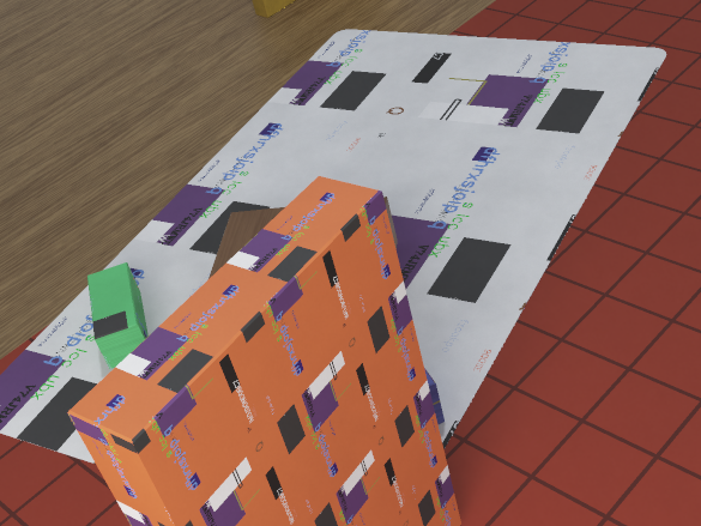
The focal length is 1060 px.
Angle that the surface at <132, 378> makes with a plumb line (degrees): 90
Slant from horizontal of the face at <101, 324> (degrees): 0
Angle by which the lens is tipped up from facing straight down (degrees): 53
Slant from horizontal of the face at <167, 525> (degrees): 90
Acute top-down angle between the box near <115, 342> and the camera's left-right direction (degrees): 75
